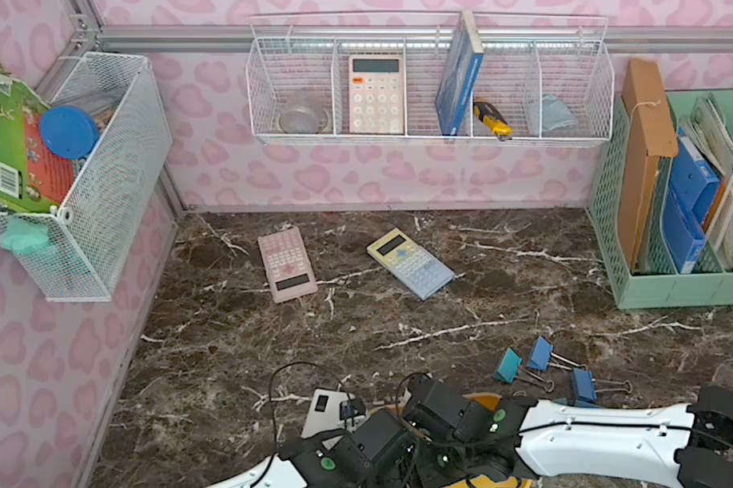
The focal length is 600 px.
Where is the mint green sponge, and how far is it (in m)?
(21, 233), 0.645 m
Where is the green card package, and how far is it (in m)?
(18, 172), 0.706 m
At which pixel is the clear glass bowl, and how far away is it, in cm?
(297, 121), 98.4 cm
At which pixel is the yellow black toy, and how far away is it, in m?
(485, 113), 0.975 m
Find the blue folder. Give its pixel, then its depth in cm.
(694, 184), 97.9 cm
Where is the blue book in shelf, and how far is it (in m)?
(459, 81), 0.896 m
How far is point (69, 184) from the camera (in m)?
0.726
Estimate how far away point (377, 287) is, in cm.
111.0
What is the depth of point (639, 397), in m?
0.962
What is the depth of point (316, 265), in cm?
113.7
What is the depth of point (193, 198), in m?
1.261
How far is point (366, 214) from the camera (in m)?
1.235
